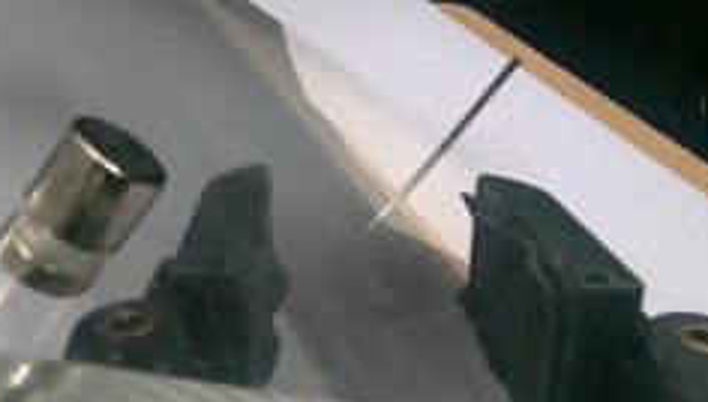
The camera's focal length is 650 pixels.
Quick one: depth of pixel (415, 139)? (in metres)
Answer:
Around 0.411 m
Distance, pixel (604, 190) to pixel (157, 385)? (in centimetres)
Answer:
Around 40.6 cm
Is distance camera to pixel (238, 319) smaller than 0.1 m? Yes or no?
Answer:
Yes
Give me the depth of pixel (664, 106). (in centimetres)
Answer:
Around 173.0 cm
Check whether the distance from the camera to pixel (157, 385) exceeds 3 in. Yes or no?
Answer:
No
